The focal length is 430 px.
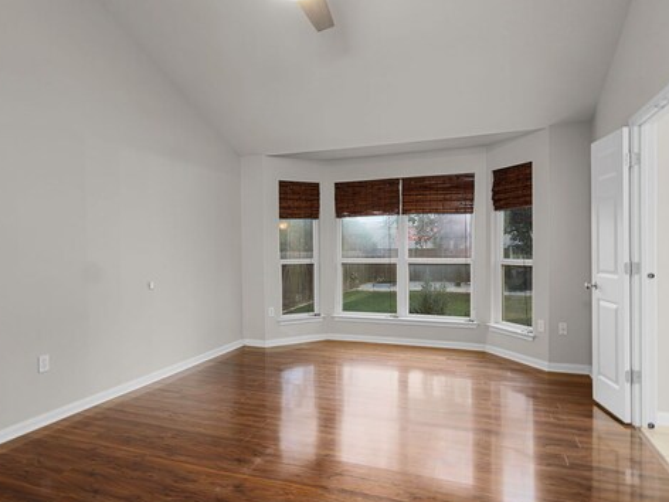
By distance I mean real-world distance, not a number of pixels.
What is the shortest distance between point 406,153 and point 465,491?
12.8ft

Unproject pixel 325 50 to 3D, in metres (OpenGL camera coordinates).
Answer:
(-0.07, 1.70, -3.68)

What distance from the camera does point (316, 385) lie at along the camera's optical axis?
12.6ft

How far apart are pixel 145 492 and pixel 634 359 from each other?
3.17 metres

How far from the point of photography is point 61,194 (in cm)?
324

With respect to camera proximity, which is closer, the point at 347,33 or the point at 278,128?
the point at 347,33

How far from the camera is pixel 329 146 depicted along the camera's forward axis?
4951 mm

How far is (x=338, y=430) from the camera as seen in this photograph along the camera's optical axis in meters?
2.91

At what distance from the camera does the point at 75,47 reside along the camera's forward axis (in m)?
3.37

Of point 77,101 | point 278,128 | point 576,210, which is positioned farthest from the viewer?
point 278,128

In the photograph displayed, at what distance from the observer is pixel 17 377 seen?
9.66ft

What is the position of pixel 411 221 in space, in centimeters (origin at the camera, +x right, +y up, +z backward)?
(97, 36, -536)

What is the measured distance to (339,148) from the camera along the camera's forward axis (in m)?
4.93

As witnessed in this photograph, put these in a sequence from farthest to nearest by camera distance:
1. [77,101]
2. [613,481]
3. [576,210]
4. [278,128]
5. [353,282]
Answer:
1. [353,282]
2. [278,128]
3. [576,210]
4. [77,101]
5. [613,481]

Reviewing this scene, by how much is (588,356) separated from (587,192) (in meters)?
1.55

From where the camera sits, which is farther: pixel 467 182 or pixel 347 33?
pixel 467 182

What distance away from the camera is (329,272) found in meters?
5.64

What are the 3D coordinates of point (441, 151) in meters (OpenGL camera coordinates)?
(1.27, 1.18, -5.08)

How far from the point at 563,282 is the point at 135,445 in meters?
3.82

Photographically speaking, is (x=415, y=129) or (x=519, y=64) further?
(x=415, y=129)

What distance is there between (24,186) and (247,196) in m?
2.58

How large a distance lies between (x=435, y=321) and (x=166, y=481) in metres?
3.56

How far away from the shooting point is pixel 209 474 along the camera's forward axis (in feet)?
7.80
